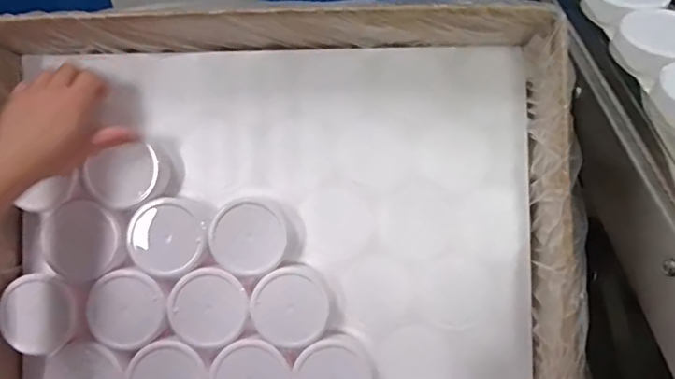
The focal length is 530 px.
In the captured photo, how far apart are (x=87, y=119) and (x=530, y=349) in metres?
0.468

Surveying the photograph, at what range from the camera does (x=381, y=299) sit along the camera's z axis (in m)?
0.535

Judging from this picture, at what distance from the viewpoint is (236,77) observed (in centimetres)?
54.6

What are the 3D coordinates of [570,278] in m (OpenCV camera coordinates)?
(0.196, 0.075, 0.448)

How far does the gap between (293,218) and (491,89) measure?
238 mm

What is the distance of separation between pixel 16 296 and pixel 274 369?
255 mm

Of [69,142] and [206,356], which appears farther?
[206,356]

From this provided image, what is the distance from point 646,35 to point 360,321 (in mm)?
377

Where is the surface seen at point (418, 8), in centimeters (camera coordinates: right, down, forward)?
(7.0, -15.7, 46.3)

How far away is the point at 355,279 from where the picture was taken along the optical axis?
1.760 feet

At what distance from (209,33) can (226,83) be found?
0.198ft

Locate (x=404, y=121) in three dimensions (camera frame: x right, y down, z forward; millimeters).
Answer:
(67, -68, 538)

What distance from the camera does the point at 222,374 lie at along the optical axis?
50.8 cm

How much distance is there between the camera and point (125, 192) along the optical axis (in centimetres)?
50.9

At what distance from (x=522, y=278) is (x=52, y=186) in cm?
46.0

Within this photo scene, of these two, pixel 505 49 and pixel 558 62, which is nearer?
pixel 558 62

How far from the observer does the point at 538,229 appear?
1.695ft

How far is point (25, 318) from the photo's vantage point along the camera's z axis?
514 millimetres

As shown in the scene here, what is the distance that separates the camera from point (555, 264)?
46.7 cm

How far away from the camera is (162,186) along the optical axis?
539mm

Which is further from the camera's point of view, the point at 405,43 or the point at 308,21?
the point at 405,43
